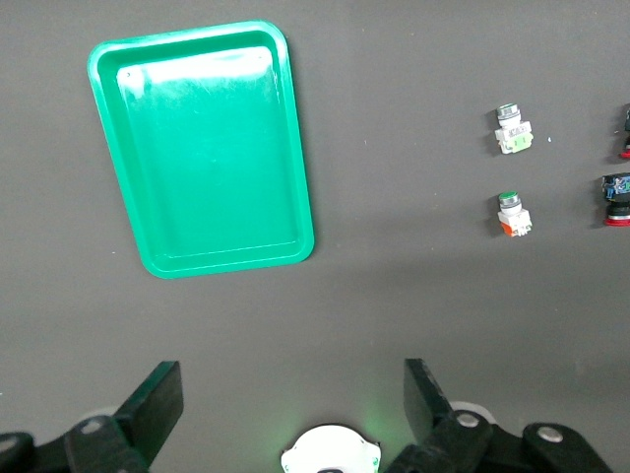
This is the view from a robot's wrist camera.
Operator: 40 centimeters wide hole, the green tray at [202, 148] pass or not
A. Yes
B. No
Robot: A
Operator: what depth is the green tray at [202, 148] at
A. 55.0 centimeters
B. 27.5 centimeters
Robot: A
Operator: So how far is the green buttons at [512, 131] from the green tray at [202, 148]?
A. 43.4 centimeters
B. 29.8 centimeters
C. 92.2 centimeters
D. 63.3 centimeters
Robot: A
